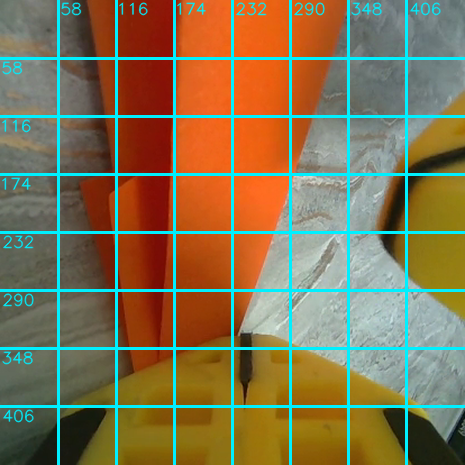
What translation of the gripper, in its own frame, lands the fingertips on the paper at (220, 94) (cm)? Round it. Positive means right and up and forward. (0, 6, -1)
